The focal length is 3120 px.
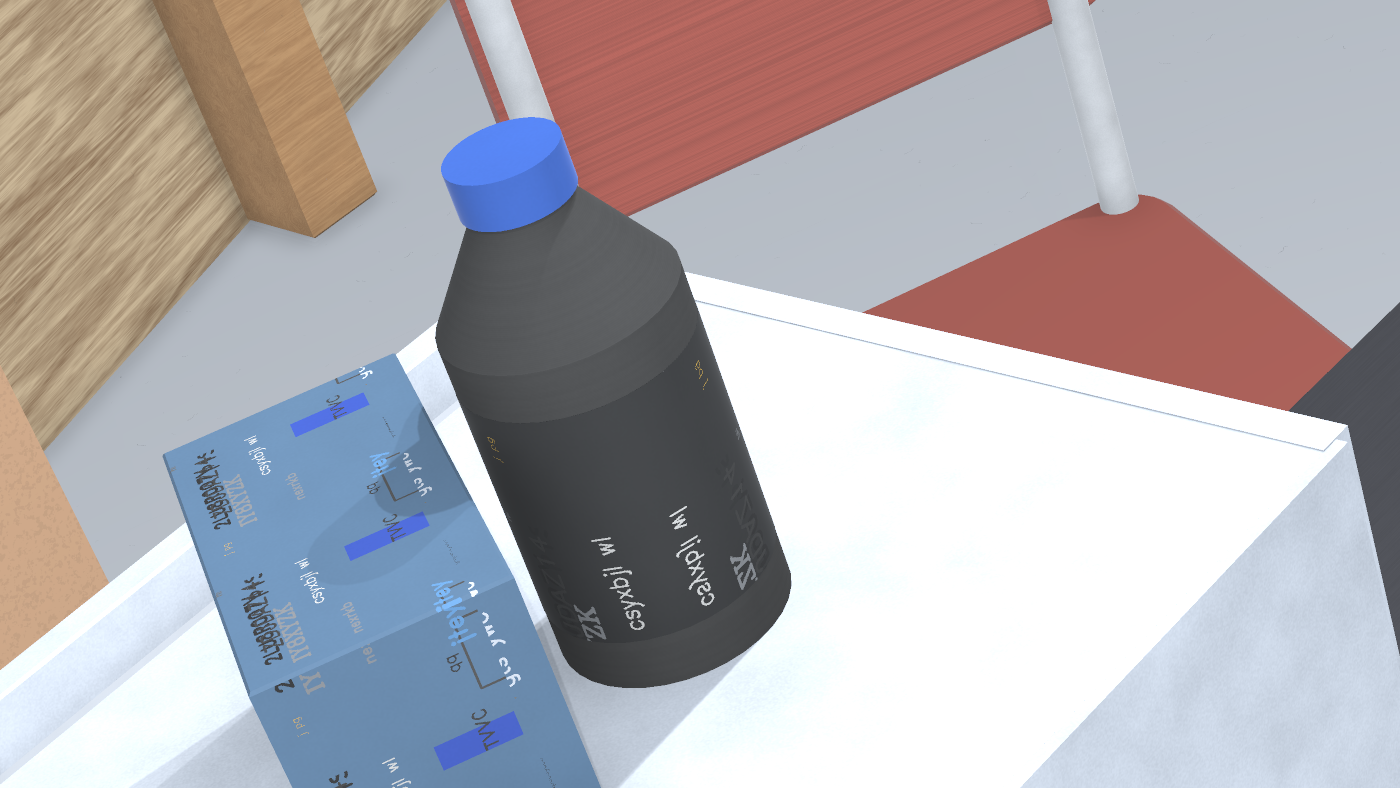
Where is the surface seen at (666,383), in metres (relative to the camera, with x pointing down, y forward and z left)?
(-0.003, 0.745, 0.008)

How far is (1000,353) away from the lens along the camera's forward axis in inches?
33.90

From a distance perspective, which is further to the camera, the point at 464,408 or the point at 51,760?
the point at 51,760

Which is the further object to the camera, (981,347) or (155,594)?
(155,594)

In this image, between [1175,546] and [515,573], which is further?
[515,573]

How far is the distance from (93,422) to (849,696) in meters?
2.738

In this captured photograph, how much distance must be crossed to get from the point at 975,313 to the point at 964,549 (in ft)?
4.579

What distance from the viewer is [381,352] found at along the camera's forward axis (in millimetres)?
3343

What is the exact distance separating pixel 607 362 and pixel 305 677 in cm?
10.5

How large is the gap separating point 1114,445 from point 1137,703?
0.308 feet

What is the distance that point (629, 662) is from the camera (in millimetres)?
780

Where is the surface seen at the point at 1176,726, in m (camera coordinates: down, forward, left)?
(0.080, 0.752, -0.115)

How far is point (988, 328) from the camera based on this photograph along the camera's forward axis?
2158 millimetres

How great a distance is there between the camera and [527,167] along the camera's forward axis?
724mm

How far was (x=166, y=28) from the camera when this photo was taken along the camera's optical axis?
11.668 feet

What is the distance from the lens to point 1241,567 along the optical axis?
2.489 ft

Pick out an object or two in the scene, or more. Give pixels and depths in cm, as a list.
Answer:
- box [371, 597]: 70.7 cm

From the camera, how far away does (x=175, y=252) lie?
140.88 inches
